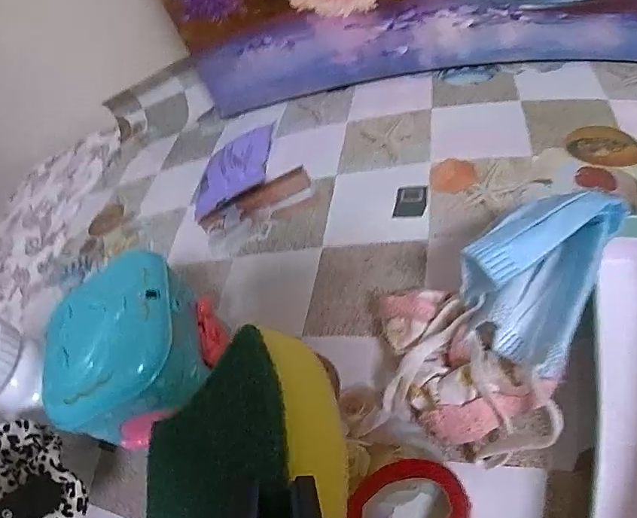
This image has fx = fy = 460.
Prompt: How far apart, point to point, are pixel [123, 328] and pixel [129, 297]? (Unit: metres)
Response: 0.016m

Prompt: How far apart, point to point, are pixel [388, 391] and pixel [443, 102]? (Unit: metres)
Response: 0.230m

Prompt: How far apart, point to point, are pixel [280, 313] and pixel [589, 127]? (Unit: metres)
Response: 0.238m

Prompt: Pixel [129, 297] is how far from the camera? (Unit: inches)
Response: 7.7in

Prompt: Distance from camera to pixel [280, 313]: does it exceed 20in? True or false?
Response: false

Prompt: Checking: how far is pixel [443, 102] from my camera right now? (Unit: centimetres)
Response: 32.8cm

